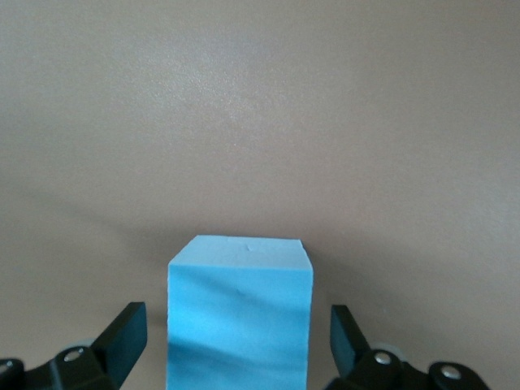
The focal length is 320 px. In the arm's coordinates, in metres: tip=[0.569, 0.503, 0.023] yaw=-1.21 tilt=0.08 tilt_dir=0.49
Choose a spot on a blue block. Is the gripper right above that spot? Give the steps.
Blue block: pixel (240, 317)
Going straight down, the gripper lands at: (241, 310)
Gap right in the picture: about 0.002 m
Gap up in the picture: about 0.011 m (as if seen from straight overhead; perspective puts the point's pixel below the landing spot)
Picture right, in the arm's axes = (cos(yaw), sin(yaw)) = (cos(-1.21), sin(-1.21)) = (0.353, -0.936)
Picture up, in the arm's axes = (-sin(yaw), cos(yaw)) = (0.936, 0.353)
Move = gap right * picture right + gap up * picture up = 0.002 * (0.353, -0.936) + 0.011 * (0.936, 0.353) = (0.011, 0.002) m
Goal = tip + move = (0.569, 0.503) + (0.011, 0.002) = (0.580, 0.505) m
Length of the move = sqrt(0.011^2 + 0.002^2) = 0.011 m
Lined up (within 0.02 m)? 0.011 < 0.02, so yes
